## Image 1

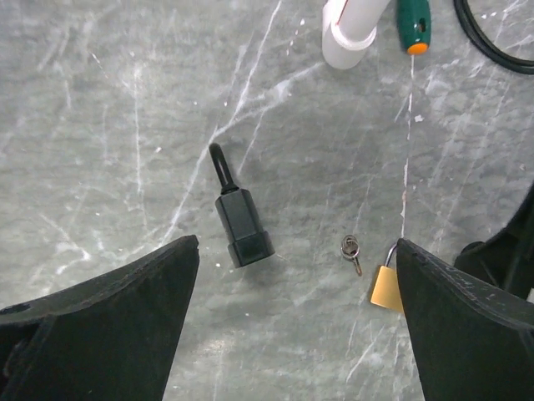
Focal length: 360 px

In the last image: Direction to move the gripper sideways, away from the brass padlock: left.
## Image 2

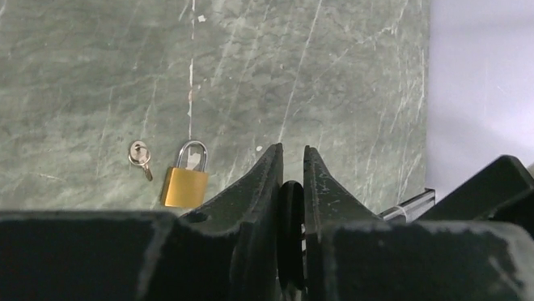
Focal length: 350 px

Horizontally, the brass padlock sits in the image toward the left.
